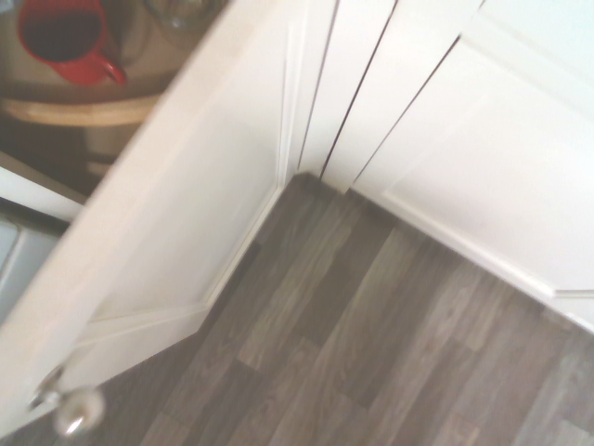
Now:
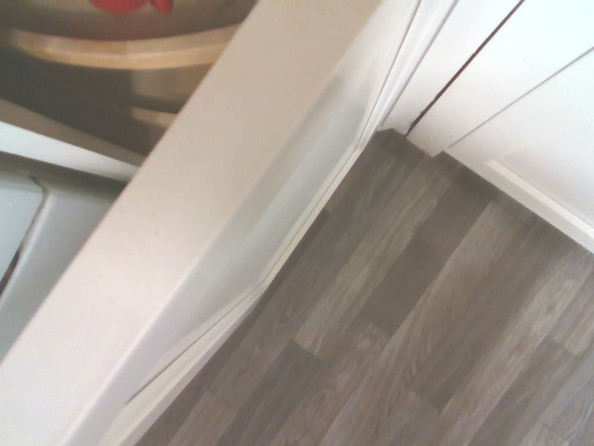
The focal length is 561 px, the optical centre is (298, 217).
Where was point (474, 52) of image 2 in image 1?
[349, 104]
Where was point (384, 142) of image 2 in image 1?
[303, 184]
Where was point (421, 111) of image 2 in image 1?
[327, 155]
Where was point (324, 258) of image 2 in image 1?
[260, 284]
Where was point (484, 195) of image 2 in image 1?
[388, 223]
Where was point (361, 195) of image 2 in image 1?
[288, 229]
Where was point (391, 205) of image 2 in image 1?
[313, 236]
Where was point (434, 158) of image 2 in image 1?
[345, 195]
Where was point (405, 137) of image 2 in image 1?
[319, 178]
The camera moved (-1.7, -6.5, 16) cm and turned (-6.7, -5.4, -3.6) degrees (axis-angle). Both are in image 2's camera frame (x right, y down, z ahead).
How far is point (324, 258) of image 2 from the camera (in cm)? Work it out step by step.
Same point in image 1: (260, 284)
Lens distortion: small
With the camera's turn undone = (260, 284) rotated by (6.7, 5.4, 3.6) degrees = (311, 217)
Disparity in y = 217 - 258 = -41 px
Pixels from centre = 217 - 217 = 0 px
Depth = (focal length × move down - pixels from centre × move ahead) / disparity = (561 × (-6.5) - 0 × 16) / (-41) = (-3646.5 - 0) / (-41) = -3646.5 / (-41) = 88.9 cm
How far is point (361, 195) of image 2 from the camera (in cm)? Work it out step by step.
Same point in image 1: (288, 229)
Lens distortion: small
With the camera's turn undone = (288, 229) rotated by (6.7, 5.4, 3.6) degrees = (342, 164)
Disparity in y = 164 - 195 = -31 px
Pixels from centre = 164 - 217 = -53 px
Depth = (focal length × move down - pixels from centre × move ahead) / disparity = (561 × (-6.5) - (-53) × 16) / (-31) = (-3646.5 - (-848)) / (-31) = -2798.5 / (-31) = 90.3 cm
